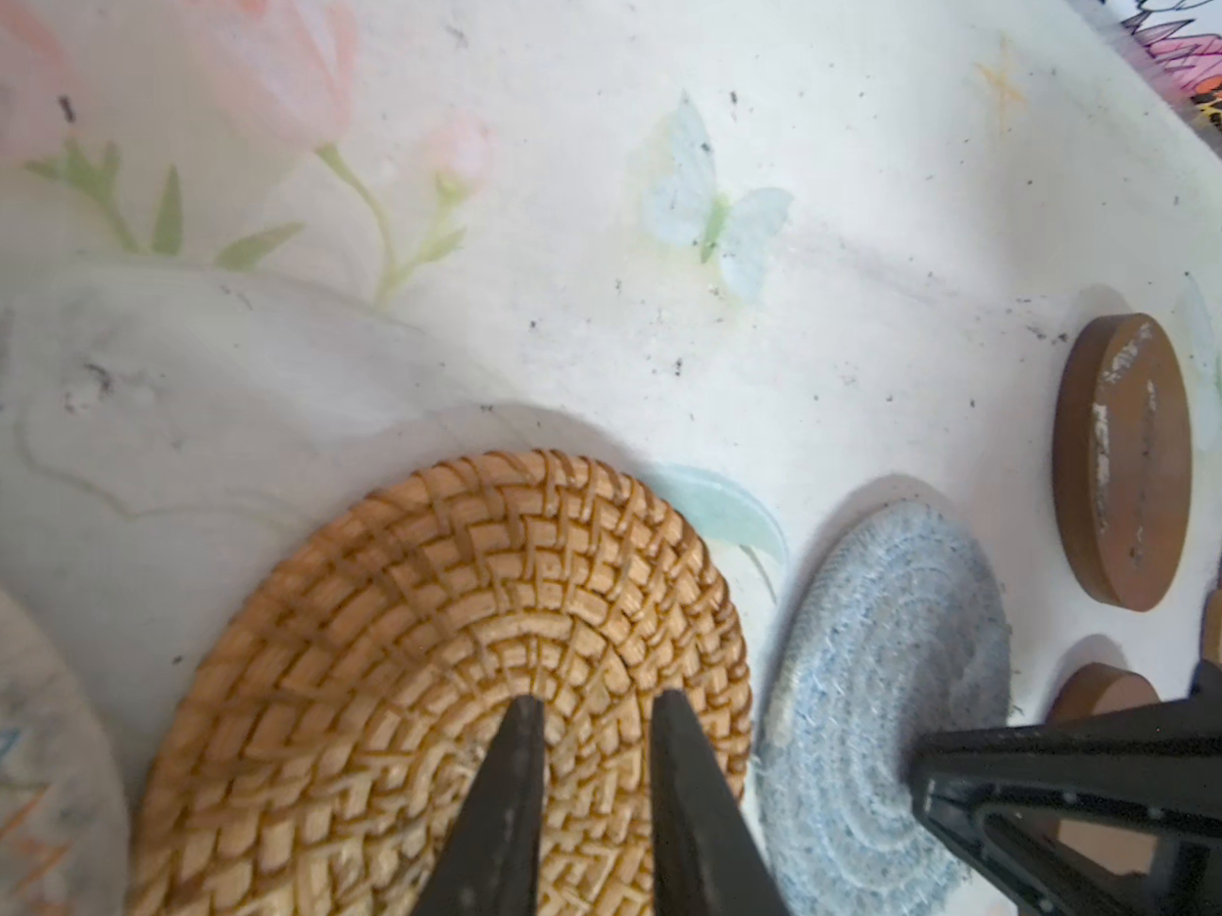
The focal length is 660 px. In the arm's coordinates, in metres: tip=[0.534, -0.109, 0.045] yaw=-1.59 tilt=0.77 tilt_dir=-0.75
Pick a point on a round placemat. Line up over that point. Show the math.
Round placemat: pixel (895, 652)
Spot straight below the gripper: (520, 686)
Gap right in the image ≈ 0.108 m
Gap up in the image ≈ -0.016 m (measured in the arm's xy plane; from this camera angle, the point appears above the landing spot)
Image right, in the arm's axes = (cos(yaw), sin(yaw)) = (cos(-1.59), sin(-1.59)) = (-0.019, -1.000)
Image up, in the arm's axes = (-sin(yaw), cos(yaw)) = (1.000, -0.019)
Move = gap right × image right + gap up × image up = 0.108 × (-0.019, -1.000) + (-0.016) × (1.000, -0.019) = (-0.018, -0.108) m
Goal = tip + move = (0.534, -0.109) + (-0.018, -0.108) = (0.516, -0.217) m
Length of the move = √((-0.018)² + (-0.108)²) = 0.109 m
Lined up already (within 0.02 m)? 0.109 ≥ 0.02, so no
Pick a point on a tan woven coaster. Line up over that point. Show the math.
Tan woven coaster: pixel (516, 574)
Spot straight below the gripper: (520, 686)
Gap right in the image ≈ -0.001 m
Gap up in the image ≈ 0.018 m
Image right, in the arm's axes = (cos(yaw), sin(yaw)) = (cos(-1.59), sin(-1.59)) = (-0.019, -1.000)
Image up, in the arm's axes = (-sin(yaw), cos(yaw)) = (1.000, -0.019)
Move = gap right × image right + gap up × image up = -0.001 × (-0.019, -1.000) + 0.018 × (1.000, -0.019) = (0.018, 0.001) m
Goal = tip + move = (0.534, -0.109) + (0.018, 0.001) = (0.552, -0.108) m
Length of the move = √(0.018² + 0.001²) = 0.018 m
Lined up already (within 0.02 m)? 0.018 < 0.02, so yes
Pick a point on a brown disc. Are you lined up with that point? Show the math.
Brown disc: pixel (1124, 436)
Spot straight below the gripper: (520, 686)
Gap right in the image ≈ 0.253 m
Gap up in the image ≈ 0.034 m
Image right, in the arm's axes = (cos(yaw), sin(yaw)) = (cos(-1.59), sin(-1.59)) = (-0.019, -1.000)
Image up, in the arm's axes = (-sin(yaw), cos(yaw)) = (1.000, -0.019)
Move = gap right × image right + gap up × image up = 0.253 × (-0.019, -1.000) + 0.034 × (1.000, -0.019) = (0.029, -0.254) m
Goal = tip + move = (0.534, -0.109) + (0.029, -0.254) = (0.563, -0.363) m
Length of the move = √(0.029² + (-0.254)²) = 0.256 m
Lined up (within 0.02 m)? 0.256 ≥ 0.02, so no
